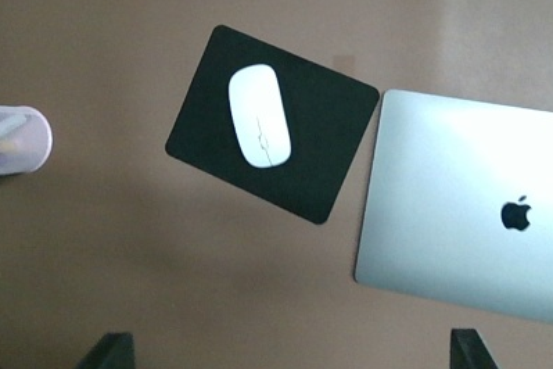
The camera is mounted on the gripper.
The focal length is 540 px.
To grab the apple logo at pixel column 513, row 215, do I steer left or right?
right
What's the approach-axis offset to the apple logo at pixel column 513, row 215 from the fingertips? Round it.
15 inches
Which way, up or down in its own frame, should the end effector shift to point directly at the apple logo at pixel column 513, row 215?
down
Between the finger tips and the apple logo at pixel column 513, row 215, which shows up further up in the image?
the apple logo at pixel column 513, row 215
